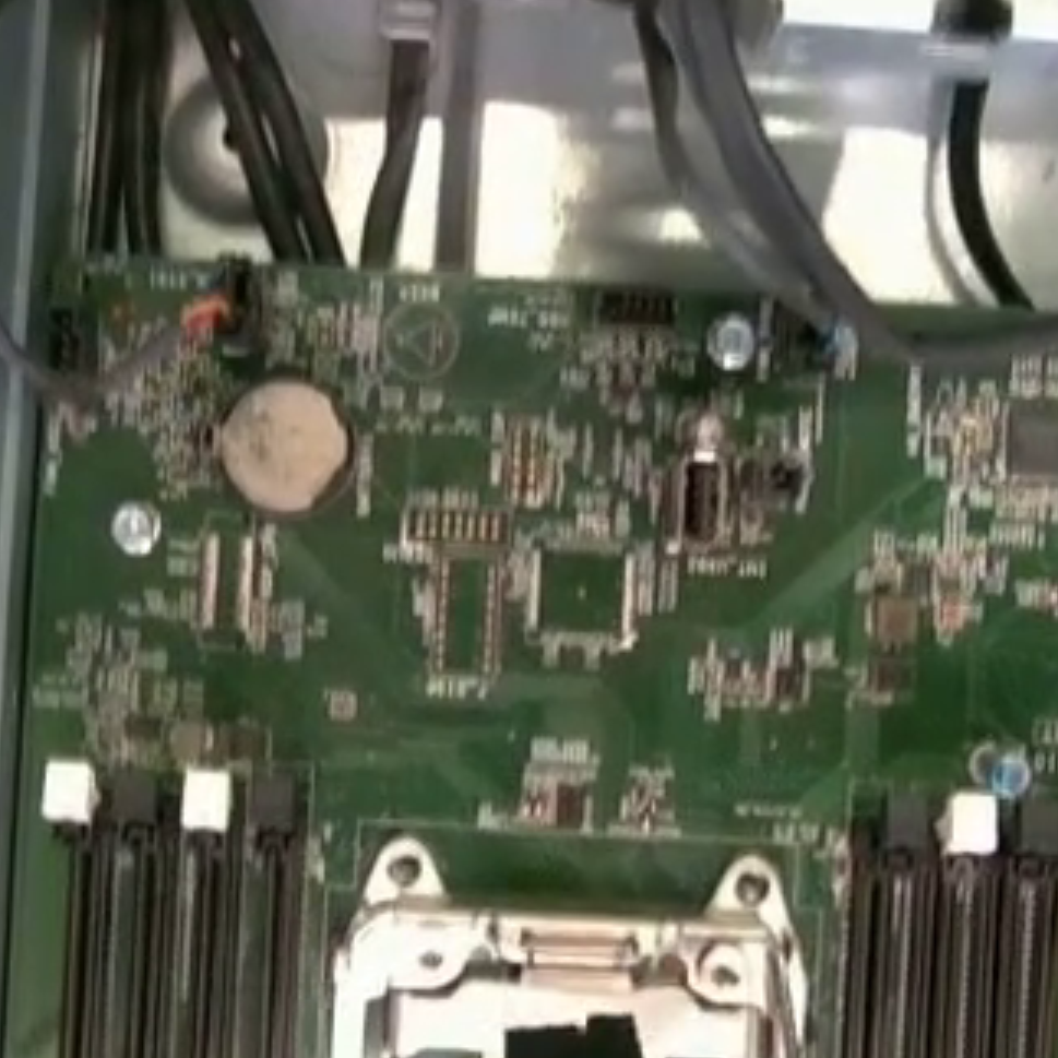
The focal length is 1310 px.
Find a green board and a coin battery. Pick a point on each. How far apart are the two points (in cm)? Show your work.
Green board: at (542, 437), depth ≈ 21.1 cm
Coin battery: at (283, 443), depth ≈ 20.4 cm
Gap across the image ≈ 4.1 cm
Depth gap = 21.1 − 20.4 = 0.7 cm
Distance = √(gap across the image² + depth gap²) = √(4.1² + 0.7²) = 4.2 cm
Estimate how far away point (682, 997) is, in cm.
20.2
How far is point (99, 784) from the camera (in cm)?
19.6
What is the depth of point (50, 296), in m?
0.210
